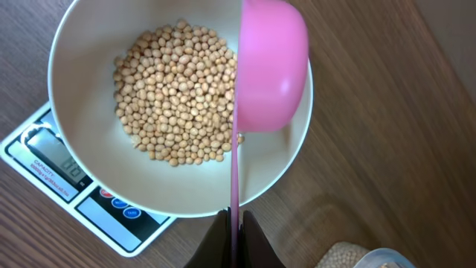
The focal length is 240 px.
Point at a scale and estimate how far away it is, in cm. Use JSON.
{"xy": [126, 226], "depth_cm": 22.6}
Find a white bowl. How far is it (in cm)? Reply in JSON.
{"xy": [184, 190], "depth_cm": 18.6}
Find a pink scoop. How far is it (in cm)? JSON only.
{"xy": [273, 48], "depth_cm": 10.7}
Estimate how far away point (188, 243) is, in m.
0.260
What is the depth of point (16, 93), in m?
0.213
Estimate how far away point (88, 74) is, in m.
0.167
